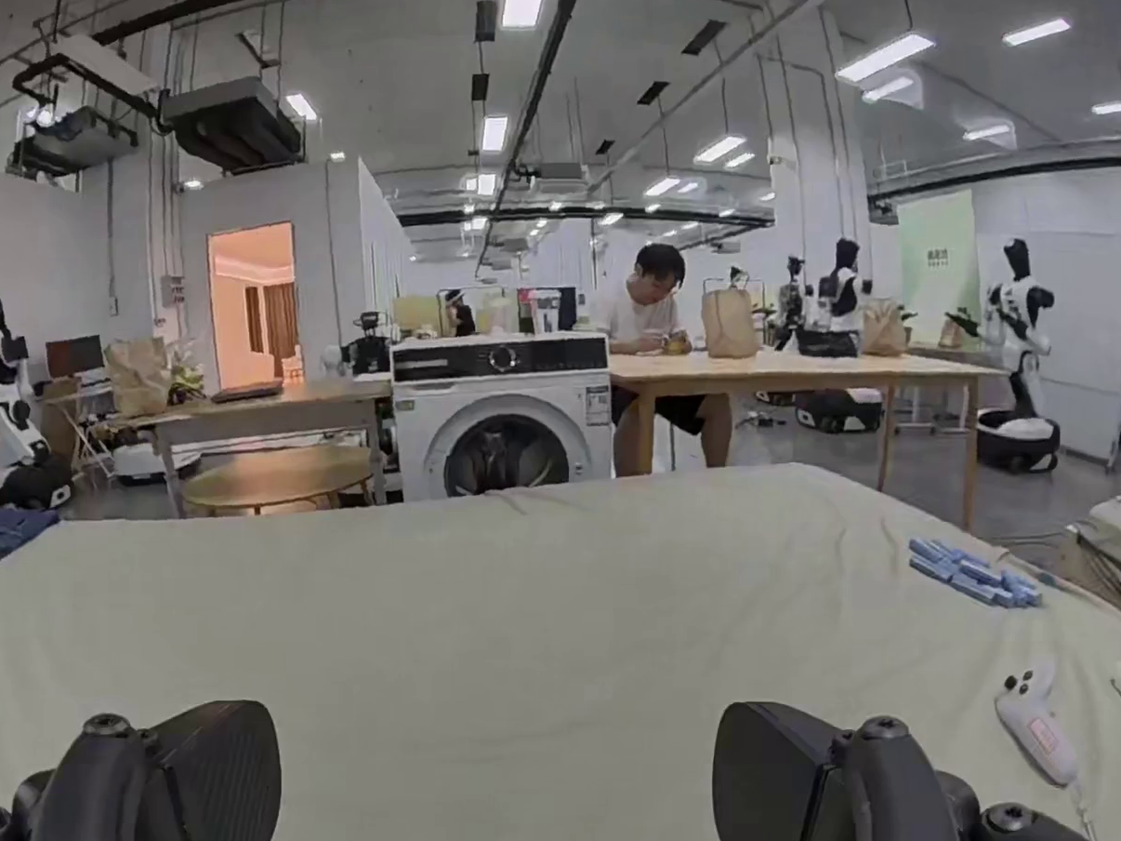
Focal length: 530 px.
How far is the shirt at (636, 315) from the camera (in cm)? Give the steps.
Actual size: about 34.4 cm
Edges: (600, 307), (677, 326)
Apparent size = sqrt((677 - 600)^2 + (326 - 307)^2) = 79 px
Distance from the camera = focal length * actual size / apparent size = 530 * 34.4 / 79 = 230.8 cm
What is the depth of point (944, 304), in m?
3.333
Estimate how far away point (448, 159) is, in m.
7.441
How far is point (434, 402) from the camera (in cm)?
136.0
